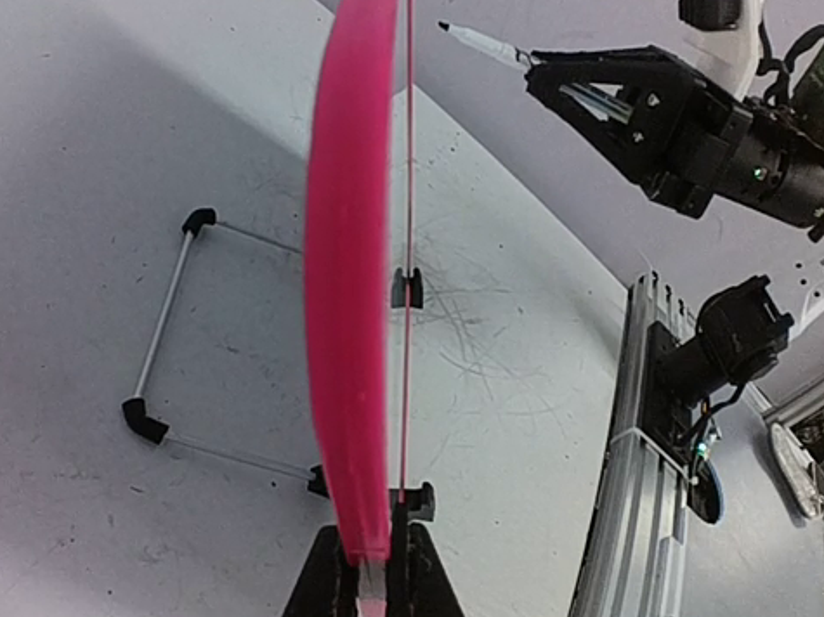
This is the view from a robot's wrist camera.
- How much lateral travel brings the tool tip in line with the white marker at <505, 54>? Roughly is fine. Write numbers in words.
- Right: six centimetres.
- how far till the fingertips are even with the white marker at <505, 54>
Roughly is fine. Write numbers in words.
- Twenty-four centimetres.
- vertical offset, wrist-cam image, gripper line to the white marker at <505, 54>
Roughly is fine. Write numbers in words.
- Up: five centimetres.
